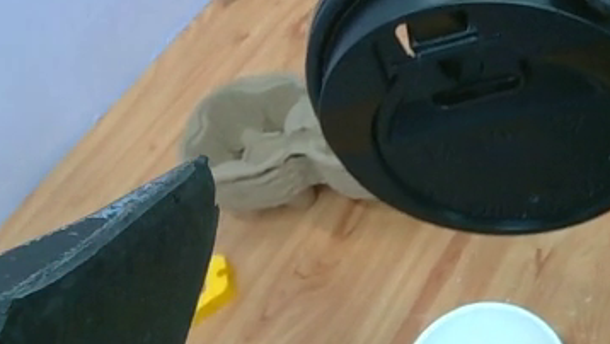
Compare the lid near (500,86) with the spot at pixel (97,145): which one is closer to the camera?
lid near (500,86)

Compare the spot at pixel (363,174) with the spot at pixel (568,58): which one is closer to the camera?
spot at pixel (568,58)

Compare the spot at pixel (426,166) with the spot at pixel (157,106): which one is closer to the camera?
spot at pixel (426,166)

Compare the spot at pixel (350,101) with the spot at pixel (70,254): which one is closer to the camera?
spot at pixel (70,254)

